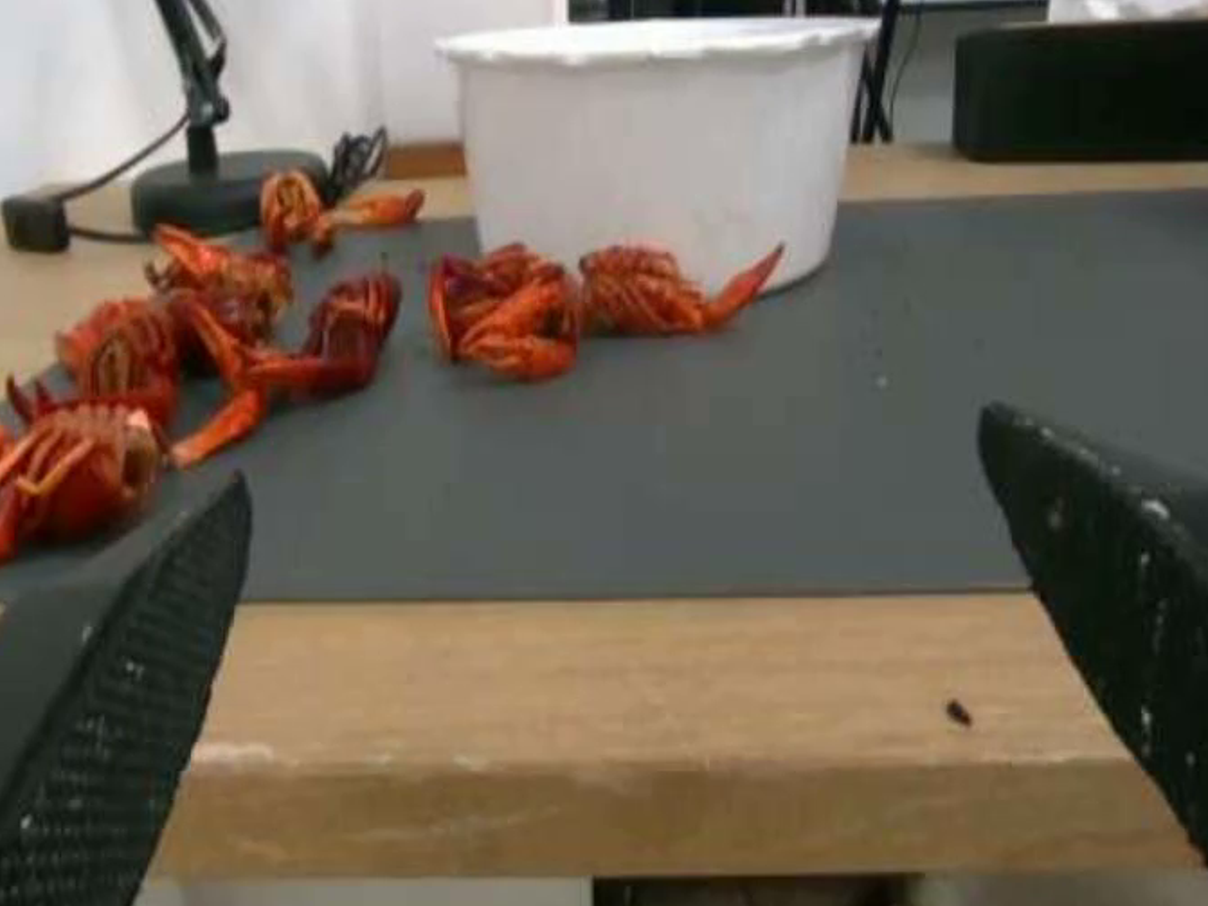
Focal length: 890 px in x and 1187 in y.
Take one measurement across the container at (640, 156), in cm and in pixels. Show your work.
Physical size ~ 18.1 cm
Opposite edges: (468, 161), (845, 152)
Size in the image = sqrt((845 - 468)**2 + (161 - 152)**2) = 377 px
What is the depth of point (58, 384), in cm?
36.4
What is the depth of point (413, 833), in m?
0.182
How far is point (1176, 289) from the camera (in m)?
0.402
